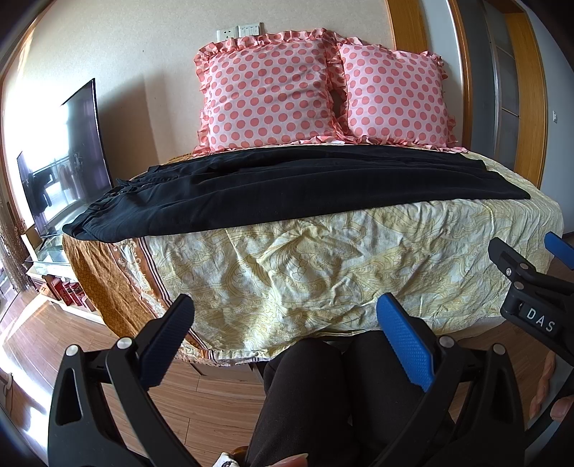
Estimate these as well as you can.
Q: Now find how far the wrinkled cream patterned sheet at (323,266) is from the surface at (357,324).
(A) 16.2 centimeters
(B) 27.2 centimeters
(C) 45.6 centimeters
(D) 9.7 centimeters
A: A
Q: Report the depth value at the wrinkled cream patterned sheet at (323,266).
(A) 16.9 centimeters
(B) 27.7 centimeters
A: B
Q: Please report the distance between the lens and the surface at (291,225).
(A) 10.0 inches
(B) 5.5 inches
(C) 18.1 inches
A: A
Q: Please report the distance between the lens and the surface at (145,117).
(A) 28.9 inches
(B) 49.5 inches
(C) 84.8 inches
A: A
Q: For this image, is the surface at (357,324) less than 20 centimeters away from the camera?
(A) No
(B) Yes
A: A
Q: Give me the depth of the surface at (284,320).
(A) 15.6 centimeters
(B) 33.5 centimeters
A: B
